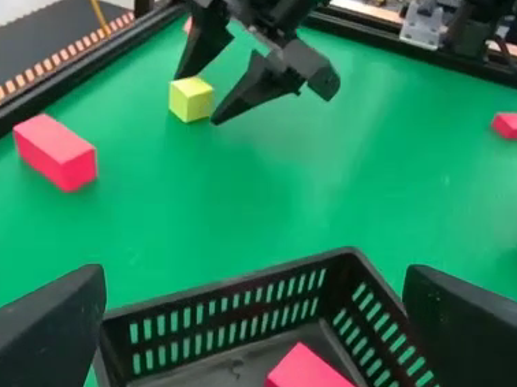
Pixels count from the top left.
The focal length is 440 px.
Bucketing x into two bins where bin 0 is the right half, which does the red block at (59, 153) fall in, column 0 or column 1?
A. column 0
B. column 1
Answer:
B
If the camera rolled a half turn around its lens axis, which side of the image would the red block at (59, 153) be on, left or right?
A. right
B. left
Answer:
A
